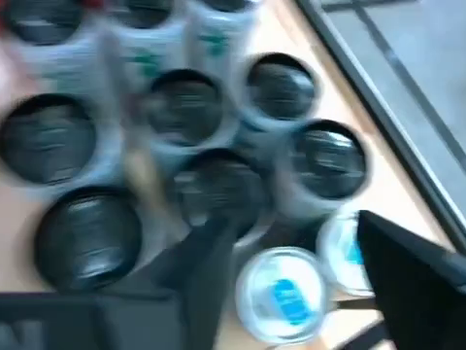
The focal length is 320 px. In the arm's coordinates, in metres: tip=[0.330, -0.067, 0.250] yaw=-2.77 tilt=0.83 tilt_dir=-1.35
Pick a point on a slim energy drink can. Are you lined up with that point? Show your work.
Slim energy drink can: at (282, 291)
Spot straight below the gripper: (268, 268)
Offset right in the picture ≈ 0.008 m
Offset up in the picture ≈ -0.012 m
Picture right, in the arm's axes = (cos(yaw), sin(yaw)) = (cos(-2.77), sin(-2.77)) = (-0.932, -0.363)
Picture up, in the arm's axes = (-sin(yaw), cos(yaw)) = (0.363, -0.932)
Move = offset right · picture right + offset up · picture up = 0.008 · (-0.932, -0.363) + (-0.012) · (0.363, -0.932) = (-0.012, 0.008) m
Target = tip + move = (0.330, -0.067) + (-0.012, 0.008) = (0.318, -0.059) m
Length of the move = √((-0.012)² + 0.008²) = 0.014 m
Lined up (within 0.02 m)? 0.014 < 0.02, so yes
